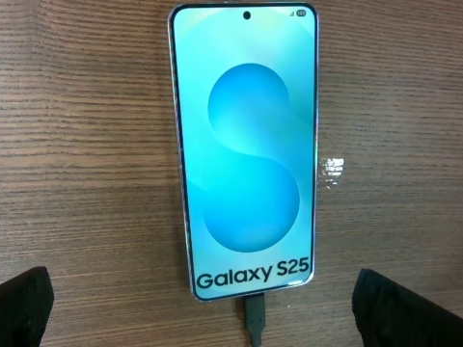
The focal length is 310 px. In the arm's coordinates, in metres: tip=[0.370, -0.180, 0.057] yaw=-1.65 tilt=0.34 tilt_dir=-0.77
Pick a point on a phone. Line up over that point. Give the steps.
Phone: pixel (244, 44)
Going straight down, the gripper lands at: (177, 213)
Error right in the image ≈ 0.030 m
Error up in the image ≈ 0.082 m
Image right, in the arm's axes = (cos(yaw), sin(yaw)) = (cos(-1.65), sin(-1.65)) = (-0.079, -0.997)
Image up, in the arm's axes = (-sin(yaw), cos(yaw)) = (0.997, -0.079)
Move = error right × image right + error up × image up = 0.030 × (-0.079, -0.997) + 0.082 × (0.997, -0.079) = (0.079, -0.036) m
New position = tip + move = (0.370, -0.180) + (0.079, -0.036) = (0.449, -0.216) m
Length of the move = √(0.079² + (-0.036)²) = 0.087 m
Already lined up (within 0.02 m)? 0.087 ≥ 0.02, so no
